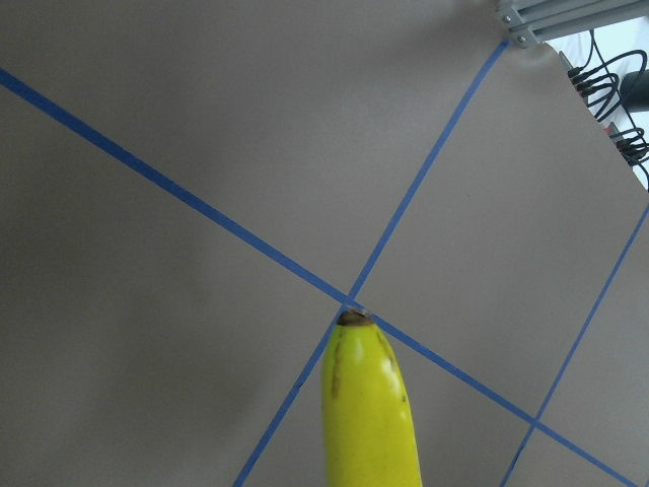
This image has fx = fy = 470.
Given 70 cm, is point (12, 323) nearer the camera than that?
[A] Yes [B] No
[A]
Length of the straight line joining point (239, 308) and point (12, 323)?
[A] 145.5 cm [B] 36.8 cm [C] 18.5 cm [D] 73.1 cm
[C]
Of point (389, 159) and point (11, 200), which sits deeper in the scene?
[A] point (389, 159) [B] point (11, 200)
[A]
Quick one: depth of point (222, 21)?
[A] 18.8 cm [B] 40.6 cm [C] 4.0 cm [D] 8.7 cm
[B]
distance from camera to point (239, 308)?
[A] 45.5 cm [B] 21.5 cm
[A]
